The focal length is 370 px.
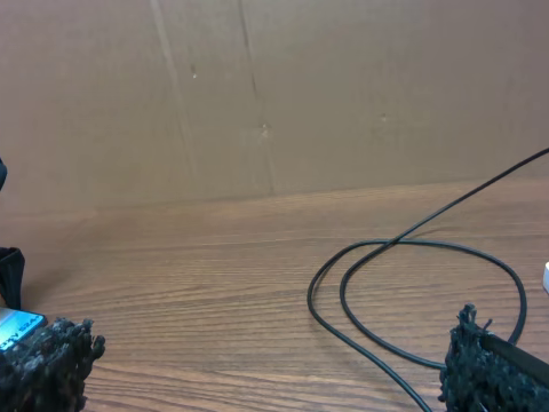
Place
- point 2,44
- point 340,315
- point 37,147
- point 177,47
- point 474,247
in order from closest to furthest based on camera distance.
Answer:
point 340,315
point 474,247
point 177,47
point 2,44
point 37,147

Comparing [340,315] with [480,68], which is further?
[480,68]

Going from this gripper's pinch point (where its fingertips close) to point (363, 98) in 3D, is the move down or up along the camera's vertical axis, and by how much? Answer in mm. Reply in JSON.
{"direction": "up", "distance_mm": 197}

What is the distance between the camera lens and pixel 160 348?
368mm

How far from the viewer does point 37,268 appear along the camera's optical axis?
1.883 feet

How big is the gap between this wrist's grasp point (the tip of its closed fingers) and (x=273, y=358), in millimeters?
257

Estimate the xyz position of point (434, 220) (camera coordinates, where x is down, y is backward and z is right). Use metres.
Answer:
(0.019, -0.493, 0.212)

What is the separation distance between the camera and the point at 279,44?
557 millimetres

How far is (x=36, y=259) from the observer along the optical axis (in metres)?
0.60

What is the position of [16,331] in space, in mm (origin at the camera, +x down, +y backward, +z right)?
(143, -419, -295)

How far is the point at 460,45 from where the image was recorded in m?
0.51

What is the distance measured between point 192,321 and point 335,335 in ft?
0.51

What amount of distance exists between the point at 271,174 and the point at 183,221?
0.17 m

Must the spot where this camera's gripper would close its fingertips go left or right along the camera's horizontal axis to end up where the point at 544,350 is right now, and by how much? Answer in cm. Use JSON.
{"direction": "right", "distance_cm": 21.2}

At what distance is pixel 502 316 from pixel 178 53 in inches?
22.23

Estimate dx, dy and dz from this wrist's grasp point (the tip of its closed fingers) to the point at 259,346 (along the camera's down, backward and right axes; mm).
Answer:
(97, -253, -14)

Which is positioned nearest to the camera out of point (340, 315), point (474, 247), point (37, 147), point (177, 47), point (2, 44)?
point (340, 315)

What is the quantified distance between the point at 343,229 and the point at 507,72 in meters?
0.31

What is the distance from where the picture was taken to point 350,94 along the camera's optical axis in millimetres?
566

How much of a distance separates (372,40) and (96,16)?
1.458 feet

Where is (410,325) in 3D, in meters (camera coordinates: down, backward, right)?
(0.109, -0.337, 0.123)

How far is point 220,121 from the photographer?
63.2cm

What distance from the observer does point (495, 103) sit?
52.7 centimetres

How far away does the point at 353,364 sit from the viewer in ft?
1.02

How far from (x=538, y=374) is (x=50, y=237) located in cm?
76.7

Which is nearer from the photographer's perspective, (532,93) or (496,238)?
(496,238)

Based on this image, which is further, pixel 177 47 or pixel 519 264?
pixel 177 47
